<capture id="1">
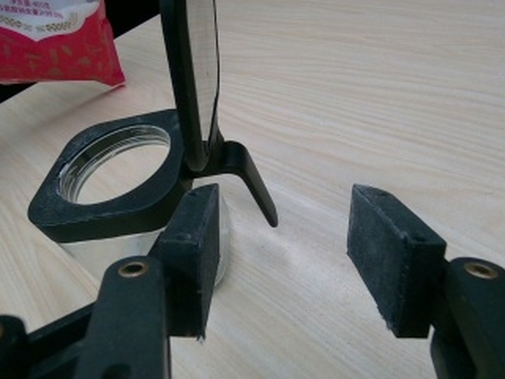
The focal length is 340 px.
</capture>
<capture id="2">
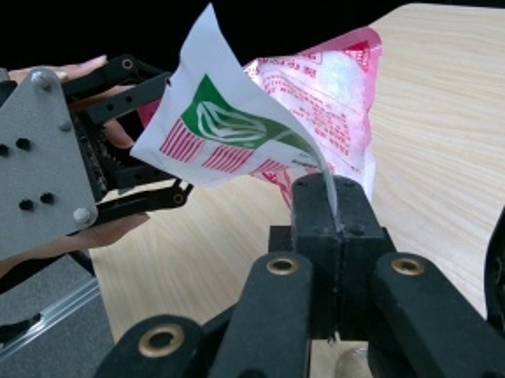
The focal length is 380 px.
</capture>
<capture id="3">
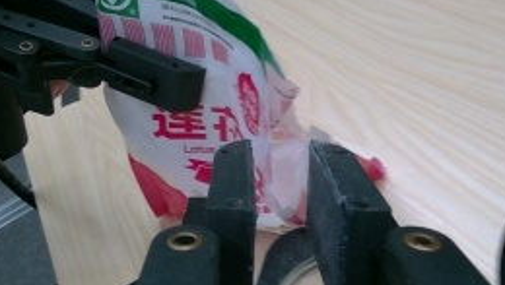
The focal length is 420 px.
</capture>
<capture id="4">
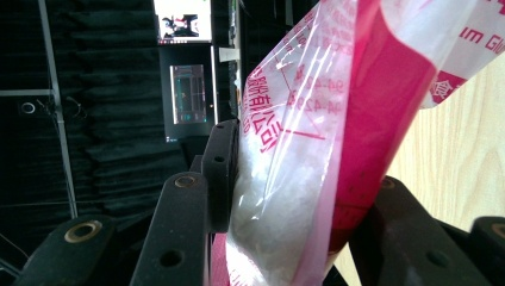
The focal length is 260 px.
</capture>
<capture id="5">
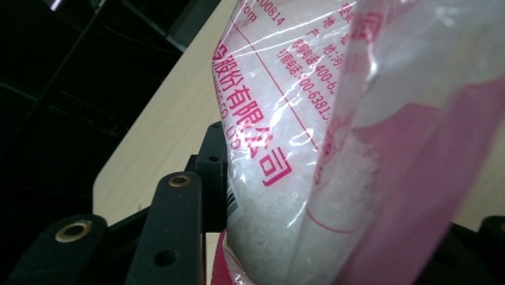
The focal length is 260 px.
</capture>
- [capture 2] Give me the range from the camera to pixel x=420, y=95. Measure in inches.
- 15.8 in
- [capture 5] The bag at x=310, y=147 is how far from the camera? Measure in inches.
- 2.9 in
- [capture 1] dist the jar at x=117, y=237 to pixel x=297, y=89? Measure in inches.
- 9.2 in
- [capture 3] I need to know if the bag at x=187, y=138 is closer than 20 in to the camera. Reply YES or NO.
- YES
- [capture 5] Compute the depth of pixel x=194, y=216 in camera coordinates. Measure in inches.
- 2.4 in
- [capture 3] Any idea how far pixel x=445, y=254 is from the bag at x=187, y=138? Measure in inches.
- 5.5 in
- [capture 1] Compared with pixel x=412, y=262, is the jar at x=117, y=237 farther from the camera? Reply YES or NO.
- YES
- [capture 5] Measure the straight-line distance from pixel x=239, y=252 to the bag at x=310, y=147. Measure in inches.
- 1.5 in
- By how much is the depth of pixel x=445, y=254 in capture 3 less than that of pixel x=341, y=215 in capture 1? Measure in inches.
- 5.8 in
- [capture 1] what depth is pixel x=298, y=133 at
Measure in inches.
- 10.9 in
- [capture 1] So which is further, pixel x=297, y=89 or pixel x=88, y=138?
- Pixel x=297, y=89
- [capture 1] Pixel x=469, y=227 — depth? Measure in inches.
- 7.4 in
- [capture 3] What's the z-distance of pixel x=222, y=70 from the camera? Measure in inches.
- 6.6 in
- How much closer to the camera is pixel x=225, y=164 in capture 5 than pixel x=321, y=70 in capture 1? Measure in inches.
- 9.9 in
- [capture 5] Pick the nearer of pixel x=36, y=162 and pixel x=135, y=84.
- Pixel x=36, y=162
